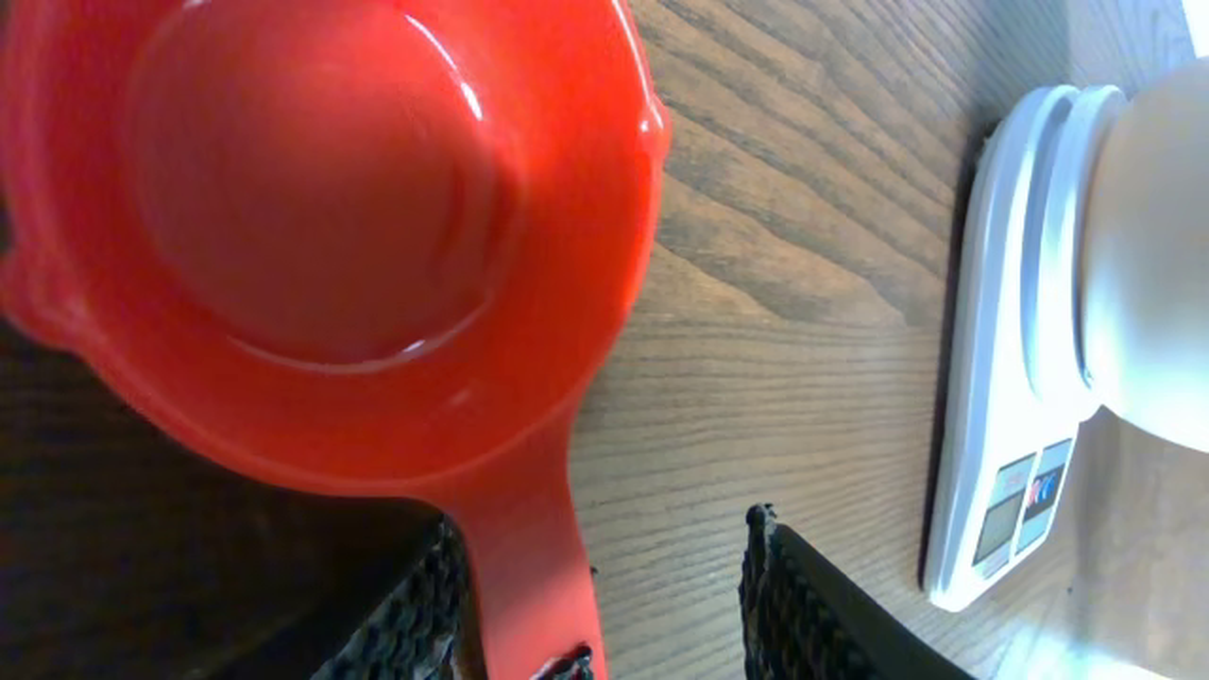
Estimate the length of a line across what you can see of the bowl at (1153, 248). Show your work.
Real size ≈ 12.7 cm
Edges: (1144, 89), (1144, 431)
Size in pixels = 431 - 89 = 342 px
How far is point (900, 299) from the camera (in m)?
0.21
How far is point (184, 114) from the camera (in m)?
0.07
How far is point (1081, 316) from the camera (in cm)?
22.3
